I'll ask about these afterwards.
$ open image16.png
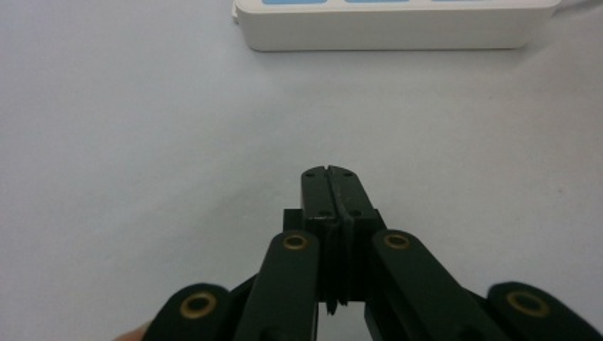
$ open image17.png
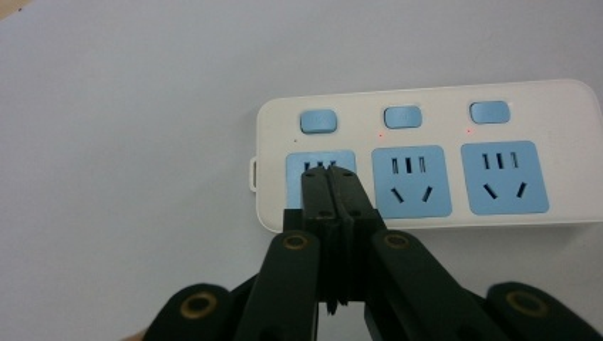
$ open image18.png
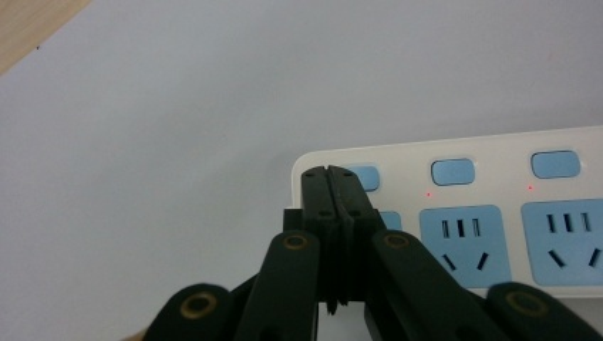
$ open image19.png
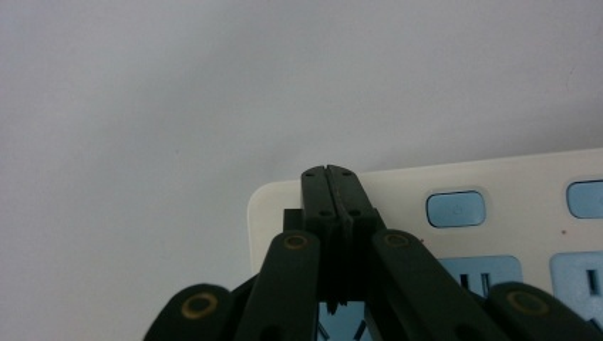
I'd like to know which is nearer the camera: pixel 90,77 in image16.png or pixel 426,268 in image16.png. That would be pixel 426,268 in image16.png.
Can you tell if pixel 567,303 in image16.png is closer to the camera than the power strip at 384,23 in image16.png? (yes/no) yes
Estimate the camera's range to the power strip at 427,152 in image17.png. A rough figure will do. I'd say 15 centimetres.
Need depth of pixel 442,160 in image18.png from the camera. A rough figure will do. About 14 centimetres from the camera.
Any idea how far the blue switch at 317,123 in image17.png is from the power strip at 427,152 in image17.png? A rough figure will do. About 6 centimetres.
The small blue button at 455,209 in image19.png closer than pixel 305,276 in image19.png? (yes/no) no
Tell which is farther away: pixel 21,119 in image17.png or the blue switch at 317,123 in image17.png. Pixel 21,119 in image17.png.
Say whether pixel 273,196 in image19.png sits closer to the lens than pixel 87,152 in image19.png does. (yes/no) yes
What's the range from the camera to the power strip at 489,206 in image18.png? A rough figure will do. That's 13 centimetres.
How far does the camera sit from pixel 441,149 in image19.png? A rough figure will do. 13 centimetres from the camera.
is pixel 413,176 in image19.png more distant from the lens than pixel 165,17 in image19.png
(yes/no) no
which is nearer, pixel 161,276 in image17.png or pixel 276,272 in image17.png Pixel 276,272 in image17.png is the nearer one.
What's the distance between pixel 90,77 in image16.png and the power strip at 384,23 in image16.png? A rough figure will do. approx 17 centimetres
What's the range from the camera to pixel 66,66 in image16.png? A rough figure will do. Depth: 19 centimetres.
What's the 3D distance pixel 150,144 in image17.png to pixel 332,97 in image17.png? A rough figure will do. Straight line: 12 centimetres.
